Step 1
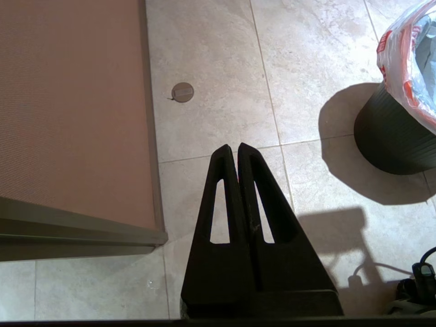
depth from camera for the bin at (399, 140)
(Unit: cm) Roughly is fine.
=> About 56 cm.
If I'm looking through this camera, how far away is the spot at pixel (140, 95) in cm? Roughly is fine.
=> About 65 cm.
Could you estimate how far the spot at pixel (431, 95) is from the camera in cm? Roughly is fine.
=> About 58 cm.
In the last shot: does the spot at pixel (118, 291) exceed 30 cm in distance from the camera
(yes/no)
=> Yes.
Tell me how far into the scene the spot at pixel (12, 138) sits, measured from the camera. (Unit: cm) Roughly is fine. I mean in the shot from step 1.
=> About 21 cm.
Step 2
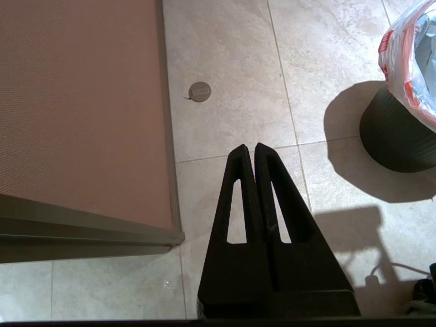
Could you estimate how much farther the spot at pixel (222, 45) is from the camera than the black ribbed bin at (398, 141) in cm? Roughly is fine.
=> About 24 cm.
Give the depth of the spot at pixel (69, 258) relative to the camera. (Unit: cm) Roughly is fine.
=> About 30 cm.
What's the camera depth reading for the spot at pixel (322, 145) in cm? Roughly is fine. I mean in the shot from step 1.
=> About 73 cm.
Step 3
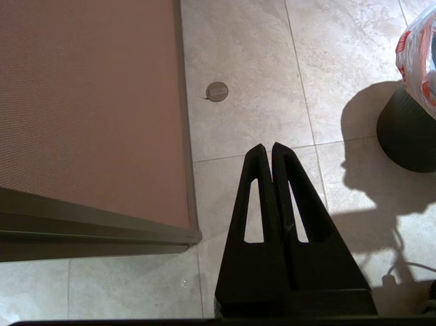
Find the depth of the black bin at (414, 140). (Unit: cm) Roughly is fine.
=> About 57 cm.
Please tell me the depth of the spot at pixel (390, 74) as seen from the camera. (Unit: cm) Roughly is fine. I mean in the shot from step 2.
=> About 46 cm.
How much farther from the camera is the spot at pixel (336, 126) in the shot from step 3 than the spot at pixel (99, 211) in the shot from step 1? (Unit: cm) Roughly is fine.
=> 38 cm.
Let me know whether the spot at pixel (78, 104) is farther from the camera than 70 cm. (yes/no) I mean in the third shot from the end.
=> No.
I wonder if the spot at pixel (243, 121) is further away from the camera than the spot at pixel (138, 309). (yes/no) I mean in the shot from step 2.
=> Yes.
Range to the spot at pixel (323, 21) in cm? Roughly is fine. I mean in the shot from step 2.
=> About 83 cm.
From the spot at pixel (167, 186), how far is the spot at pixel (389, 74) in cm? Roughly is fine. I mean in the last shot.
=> About 64 cm.
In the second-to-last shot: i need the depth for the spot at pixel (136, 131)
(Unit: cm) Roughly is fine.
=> About 47 cm.
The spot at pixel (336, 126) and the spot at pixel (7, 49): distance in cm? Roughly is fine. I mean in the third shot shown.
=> About 67 cm.
